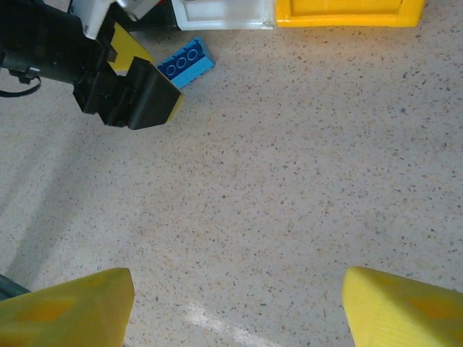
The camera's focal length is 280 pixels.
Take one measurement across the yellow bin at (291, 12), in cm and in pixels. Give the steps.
Actual span: about 11.7 cm
Edge pixels: (275, 13), (421, 13)
Span in pixels = 421 - 275 = 146 px
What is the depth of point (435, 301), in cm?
6.9
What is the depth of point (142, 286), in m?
0.324
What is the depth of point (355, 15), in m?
0.235
